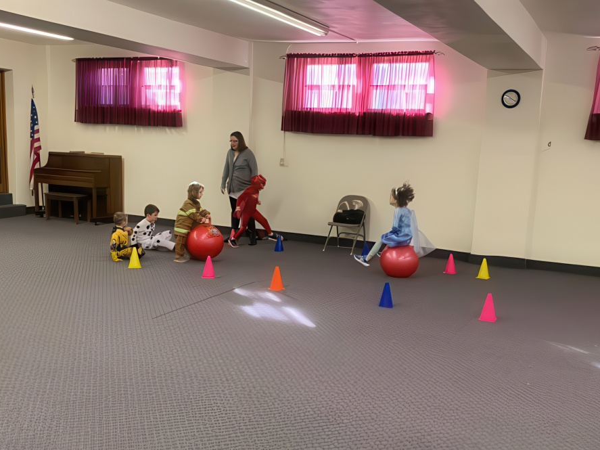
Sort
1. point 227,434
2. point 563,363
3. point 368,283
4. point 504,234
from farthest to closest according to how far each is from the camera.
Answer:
1. point 504,234
2. point 368,283
3. point 563,363
4. point 227,434

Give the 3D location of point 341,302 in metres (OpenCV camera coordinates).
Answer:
(0.39, 0.72, 5.31)

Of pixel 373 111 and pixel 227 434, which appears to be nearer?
pixel 227 434

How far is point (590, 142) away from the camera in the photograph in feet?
22.6

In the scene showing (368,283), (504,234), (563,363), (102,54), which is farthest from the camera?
(102,54)

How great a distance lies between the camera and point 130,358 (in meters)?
3.75

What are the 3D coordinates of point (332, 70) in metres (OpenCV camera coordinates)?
(0.45, -2.16, 7.99)

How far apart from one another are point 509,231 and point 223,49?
4.54 metres

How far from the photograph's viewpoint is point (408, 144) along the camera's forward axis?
7.74 meters

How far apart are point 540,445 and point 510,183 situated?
4736 millimetres

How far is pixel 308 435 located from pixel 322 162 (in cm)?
577

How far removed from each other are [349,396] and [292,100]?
5.69 m

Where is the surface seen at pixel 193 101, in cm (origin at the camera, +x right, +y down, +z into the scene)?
(-168, -195, 898)

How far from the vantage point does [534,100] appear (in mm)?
6893

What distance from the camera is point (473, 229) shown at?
7.39 meters

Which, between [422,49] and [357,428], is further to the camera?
[422,49]

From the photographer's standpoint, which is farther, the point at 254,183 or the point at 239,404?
the point at 254,183

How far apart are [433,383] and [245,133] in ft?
19.0

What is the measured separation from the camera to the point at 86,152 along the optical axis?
9.82m

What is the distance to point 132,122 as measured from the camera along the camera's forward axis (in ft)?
30.6

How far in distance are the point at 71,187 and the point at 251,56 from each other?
3840mm

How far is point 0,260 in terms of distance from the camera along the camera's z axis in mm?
6364

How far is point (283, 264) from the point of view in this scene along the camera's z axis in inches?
268
